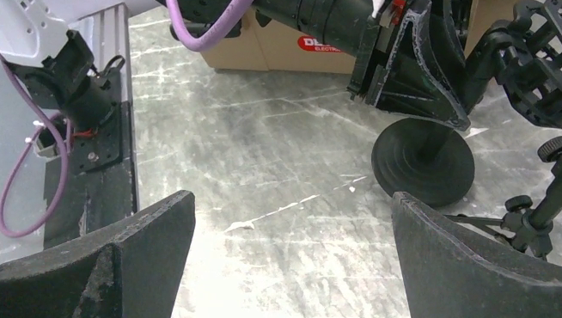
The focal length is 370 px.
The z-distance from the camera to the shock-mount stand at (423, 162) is 390mm.
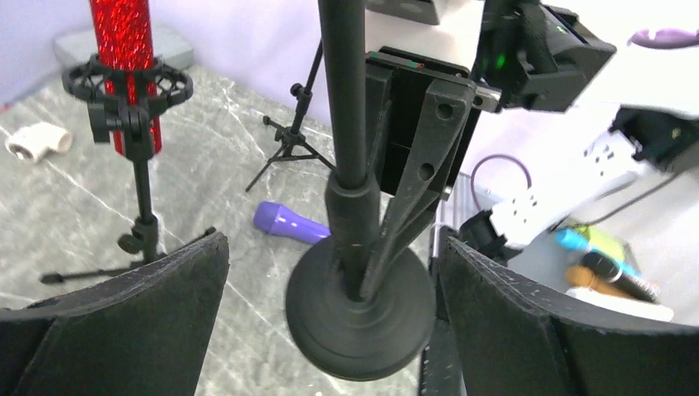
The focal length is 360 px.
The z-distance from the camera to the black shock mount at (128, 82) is 281mm.
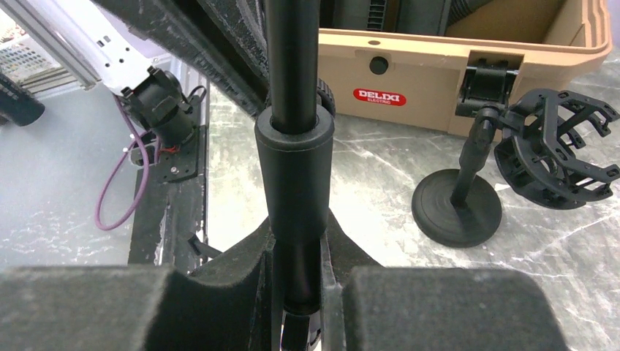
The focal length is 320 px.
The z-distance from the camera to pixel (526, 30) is 484mm.
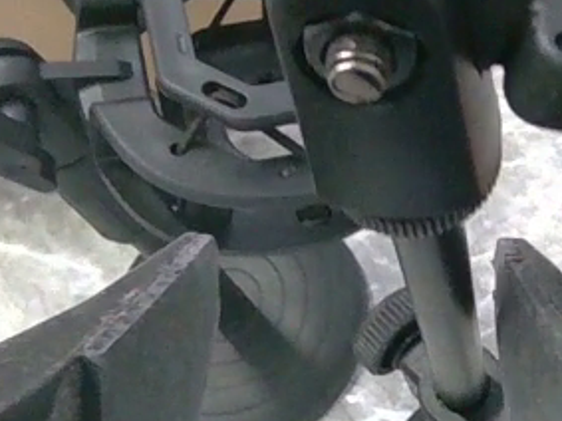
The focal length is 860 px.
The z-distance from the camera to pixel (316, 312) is 359mm.
